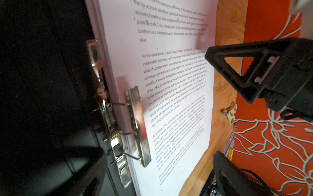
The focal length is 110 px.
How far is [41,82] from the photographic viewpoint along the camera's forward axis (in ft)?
0.203

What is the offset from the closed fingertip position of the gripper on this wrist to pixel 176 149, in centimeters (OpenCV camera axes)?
(3.0, 3.3, 8.7)

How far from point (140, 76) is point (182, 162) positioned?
172 millimetres

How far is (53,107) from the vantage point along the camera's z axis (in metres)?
0.067

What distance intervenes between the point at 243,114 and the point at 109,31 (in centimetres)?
68.0

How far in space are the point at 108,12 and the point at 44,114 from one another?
74 millimetres

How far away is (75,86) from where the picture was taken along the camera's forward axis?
73 millimetres

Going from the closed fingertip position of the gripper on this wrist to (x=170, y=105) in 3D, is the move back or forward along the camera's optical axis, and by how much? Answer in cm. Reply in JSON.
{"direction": "forward", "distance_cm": 5.7}

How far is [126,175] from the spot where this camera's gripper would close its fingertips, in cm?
4.7

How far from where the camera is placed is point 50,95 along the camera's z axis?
65 millimetres

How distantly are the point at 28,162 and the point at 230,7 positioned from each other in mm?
398

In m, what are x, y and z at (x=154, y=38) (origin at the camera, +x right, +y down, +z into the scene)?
(-0.005, -0.054, 0.114)

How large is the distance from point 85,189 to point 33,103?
0.058m

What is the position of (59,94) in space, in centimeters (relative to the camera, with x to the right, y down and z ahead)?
(-6.2, 0.0, 6.8)

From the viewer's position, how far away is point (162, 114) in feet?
0.465

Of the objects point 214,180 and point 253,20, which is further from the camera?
point 253,20

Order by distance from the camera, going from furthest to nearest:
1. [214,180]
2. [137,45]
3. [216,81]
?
[214,180], [216,81], [137,45]

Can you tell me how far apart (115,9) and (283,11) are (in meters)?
0.603

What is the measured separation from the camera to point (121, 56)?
9.1 cm

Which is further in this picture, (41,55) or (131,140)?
(131,140)

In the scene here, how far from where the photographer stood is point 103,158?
0.293 ft

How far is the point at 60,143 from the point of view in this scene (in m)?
0.072

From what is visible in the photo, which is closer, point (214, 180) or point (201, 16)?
point (201, 16)

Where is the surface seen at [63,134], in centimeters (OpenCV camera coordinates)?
(-6.3, 2.5, 7.2)

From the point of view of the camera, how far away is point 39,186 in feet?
0.224

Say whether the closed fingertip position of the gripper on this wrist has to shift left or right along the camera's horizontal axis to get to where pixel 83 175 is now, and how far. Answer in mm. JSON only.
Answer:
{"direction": "left", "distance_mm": 47}

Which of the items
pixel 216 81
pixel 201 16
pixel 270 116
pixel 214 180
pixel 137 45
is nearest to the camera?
pixel 137 45
